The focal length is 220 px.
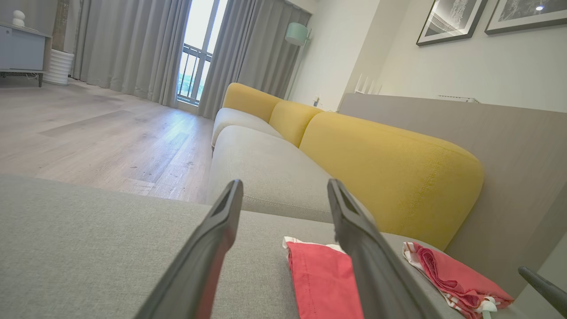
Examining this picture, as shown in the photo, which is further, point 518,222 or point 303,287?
point 518,222

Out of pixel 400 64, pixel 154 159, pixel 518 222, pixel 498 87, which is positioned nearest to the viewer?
pixel 518 222

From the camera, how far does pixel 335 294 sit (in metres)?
0.24

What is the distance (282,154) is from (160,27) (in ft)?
10.47

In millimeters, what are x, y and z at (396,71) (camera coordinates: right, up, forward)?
(932, 804, 1760)

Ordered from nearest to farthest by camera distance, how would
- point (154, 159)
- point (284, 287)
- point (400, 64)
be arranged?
point (284, 287), point (154, 159), point (400, 64)

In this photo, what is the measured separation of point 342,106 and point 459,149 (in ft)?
4.09

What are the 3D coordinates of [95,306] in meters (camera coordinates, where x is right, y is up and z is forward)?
(-0.163, -0.120, 0.178)

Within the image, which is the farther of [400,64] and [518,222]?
[400,64]

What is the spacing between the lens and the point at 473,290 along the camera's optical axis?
355 millimetres

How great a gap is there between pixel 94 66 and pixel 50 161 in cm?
277.0

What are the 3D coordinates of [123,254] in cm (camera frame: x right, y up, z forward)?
(-17.9, -9.7, 23.7)

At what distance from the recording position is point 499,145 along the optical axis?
0.78m

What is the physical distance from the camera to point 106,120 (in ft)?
5.81

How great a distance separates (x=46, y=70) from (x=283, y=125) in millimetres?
2380

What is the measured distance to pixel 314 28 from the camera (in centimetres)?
310.2

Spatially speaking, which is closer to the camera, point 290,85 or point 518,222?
point 518,222

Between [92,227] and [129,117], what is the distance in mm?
2277

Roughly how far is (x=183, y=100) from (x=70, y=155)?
2673 mm

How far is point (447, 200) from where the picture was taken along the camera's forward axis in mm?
735

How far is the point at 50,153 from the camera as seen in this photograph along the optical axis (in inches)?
40.83

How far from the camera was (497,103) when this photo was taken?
40.96 inches

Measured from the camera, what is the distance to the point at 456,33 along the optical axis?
130.3cm
